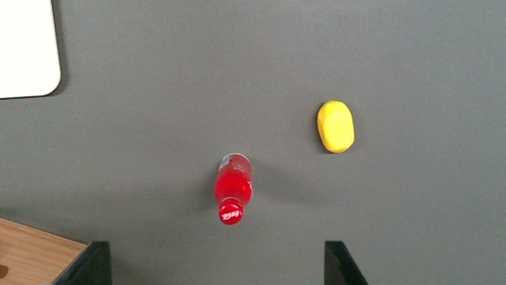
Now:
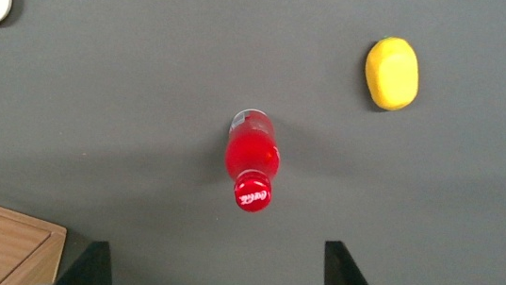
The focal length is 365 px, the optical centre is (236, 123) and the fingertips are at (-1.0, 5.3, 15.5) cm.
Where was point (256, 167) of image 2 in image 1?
[235, 195]
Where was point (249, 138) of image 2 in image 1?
[231, 174]
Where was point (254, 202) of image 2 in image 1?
[231, 218]
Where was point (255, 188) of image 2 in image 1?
[232, 209]
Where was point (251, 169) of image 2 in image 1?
[230, 196]
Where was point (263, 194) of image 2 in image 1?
[237, 213]
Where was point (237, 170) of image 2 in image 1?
[222, 197]
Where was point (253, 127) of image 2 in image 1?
[235, 167]
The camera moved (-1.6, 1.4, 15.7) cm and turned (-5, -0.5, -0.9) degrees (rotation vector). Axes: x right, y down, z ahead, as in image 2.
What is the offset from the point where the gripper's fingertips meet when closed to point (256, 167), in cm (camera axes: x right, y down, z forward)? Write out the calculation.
Same point in image 1: (235, 195)
Lens distortion: small
Corrected for the turn = (235, 195) rotated by (5, 0.5, 0.9) degrees = (237, 162)
Disparity in x = 237 − 256 = -19 px
Pixels from centre = 237 − 236 = 1 px
Depth = (focal length × move right − pixels from centre × move ahead) ÷ disparity = (365 × (-1.6) − 1 × 15.7) ÷ (-19) = (-584 − 15.7) ÷ (-19) = -599.7 ÷ (-19) = 31.6 cm
Right of the camera = (x − centre x) × depth ÷ focal length = (256 − 236) × 31.6 ÷ 365 = 1.7 cm
Down from the camera = (y − centre y) × depth ÷ focal length = (167 − 123) × 31.6 ÷ 365 = 3.8 cm
Offset = (right, down, depth) − fingertips = (1.7, 3.8, 31.6) − (-1.0, 5.3, 15.5) = (2.7, -1.5, 16.1) cm
Would closing now pinch that exact spot? no
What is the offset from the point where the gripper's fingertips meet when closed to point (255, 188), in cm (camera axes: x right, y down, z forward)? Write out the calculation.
Same point in image 1: (232, 209)
Lens distortion: small
Corrected for the turn = (232, 209) rotated by (5, 0.5, 0.9) degrees = (234, 176)
Disparity in x = 234 − 255 = -21 px
Pixels from centre = 234 − 236 = -2 px
Depth = (focal length × move right − pixels from centre × move ahead) ÷ disparity = (365 × (-1.6) − (-2) × 15.7) ÷ (-21) = (-584 − (-31.4)) ÷ (-21) = -552.6 ÷ (-21) = 26.3 cm
Right of the camera = (x − centre x) × depth ÷ focal length = (255 − 236) × 26.3 ÷ 365 = 1.4 cm
Down from the camera = (y − centre y) × depth ÷ focal length = (188 − 123) × 26.3 ÷ 365 = 4.7 cm
Offset = (right, down, depth) − fingertips = (1.4, 4.7, 26.3) − (-1.0, 5.3, 15.5) = (2.4, -0.6, 10.8) cm
Would closing now pinch that exact spot? no
